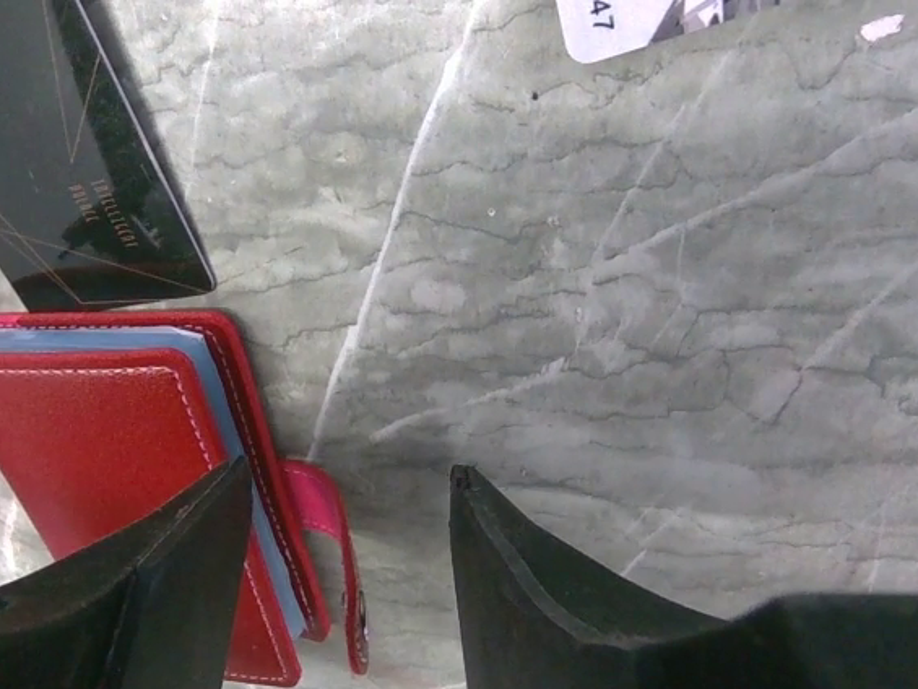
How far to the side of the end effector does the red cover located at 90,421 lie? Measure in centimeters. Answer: It comes to 5.6 cm left.
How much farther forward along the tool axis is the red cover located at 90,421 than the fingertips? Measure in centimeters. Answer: Around 1.0 cm forward.
